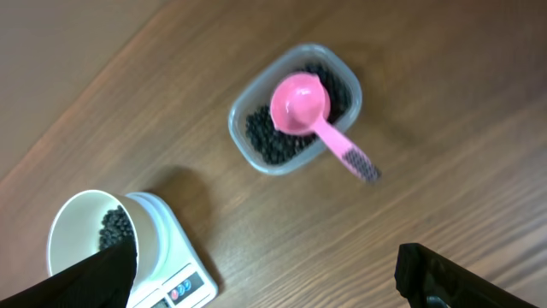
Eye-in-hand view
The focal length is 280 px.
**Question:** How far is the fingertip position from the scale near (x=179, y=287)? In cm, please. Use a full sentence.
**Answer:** The scale near (x=179, y=287) sits 39 cm from the gripper's fingertips.

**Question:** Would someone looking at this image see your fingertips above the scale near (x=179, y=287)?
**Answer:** Yes.

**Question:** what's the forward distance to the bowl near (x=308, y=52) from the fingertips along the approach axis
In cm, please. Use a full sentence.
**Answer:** Depth-wise, along the approach, the bowl near (x=308, y=52) lies in front of the fingers by 28 cm.

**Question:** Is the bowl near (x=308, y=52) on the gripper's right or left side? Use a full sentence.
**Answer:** In the photo, the bowl near (x=308, y=52) is found to the right of the gripper.

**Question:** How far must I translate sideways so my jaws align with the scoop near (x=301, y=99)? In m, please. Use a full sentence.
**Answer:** The off-center distance of the scoop near (x=301, y=99) from the gripper centerline is 0.04 m to the right.

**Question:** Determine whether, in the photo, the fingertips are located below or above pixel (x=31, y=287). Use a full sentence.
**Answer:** In the photo, the fingertips are above pixel (x=31, y=287).

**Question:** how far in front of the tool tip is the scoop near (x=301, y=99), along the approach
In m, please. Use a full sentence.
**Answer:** Along the tool axis, the scoop near (x=301, y=99) sits beyond the tool tip by 0.27 m.

